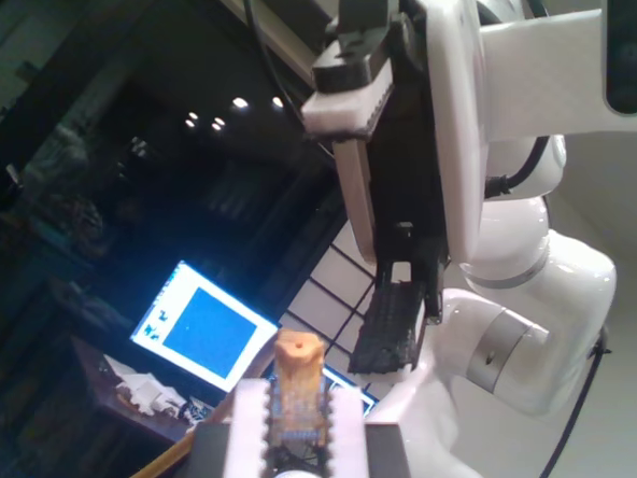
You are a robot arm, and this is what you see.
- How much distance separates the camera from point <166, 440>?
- 1.66 meters
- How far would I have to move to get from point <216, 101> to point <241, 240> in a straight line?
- 0.55 meters
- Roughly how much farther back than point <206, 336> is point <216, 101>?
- 0.41 meters
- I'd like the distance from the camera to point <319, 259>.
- 2.72 meters
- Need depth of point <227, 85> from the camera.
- 2.56 meters
